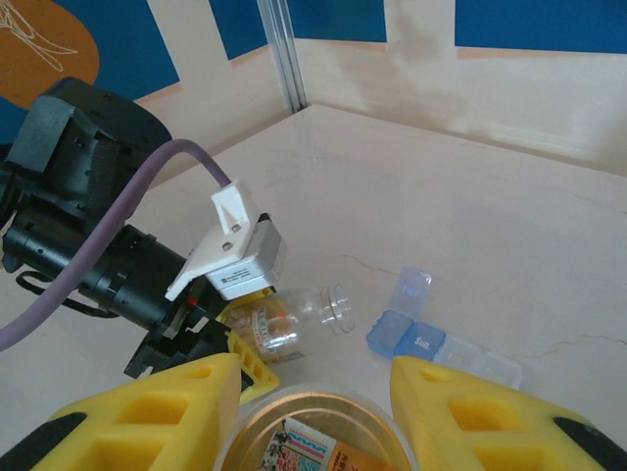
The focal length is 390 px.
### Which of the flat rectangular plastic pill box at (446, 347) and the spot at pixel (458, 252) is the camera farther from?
The spot at pixel (458, 252).

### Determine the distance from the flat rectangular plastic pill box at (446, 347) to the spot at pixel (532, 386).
About 2.6 inches.

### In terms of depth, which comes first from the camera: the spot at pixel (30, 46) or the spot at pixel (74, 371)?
The spot at pixel (74, 371).

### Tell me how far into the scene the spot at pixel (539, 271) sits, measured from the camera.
About 14.4 inches.

